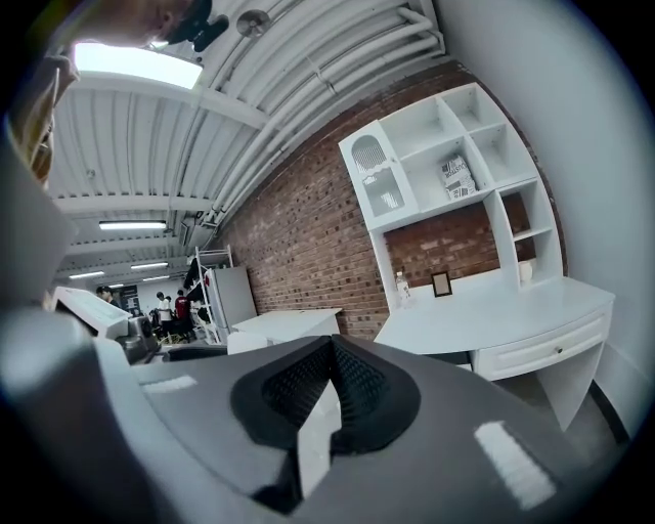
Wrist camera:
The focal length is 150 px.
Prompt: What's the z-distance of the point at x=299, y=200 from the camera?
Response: about 1.57 metres

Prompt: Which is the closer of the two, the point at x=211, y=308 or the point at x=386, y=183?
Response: the point at x=386, y=183

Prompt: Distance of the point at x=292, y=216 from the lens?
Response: about 1.65 metres

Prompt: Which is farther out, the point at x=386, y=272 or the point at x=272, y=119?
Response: the point at x=272, y=119

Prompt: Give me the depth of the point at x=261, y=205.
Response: about 1.99 metres

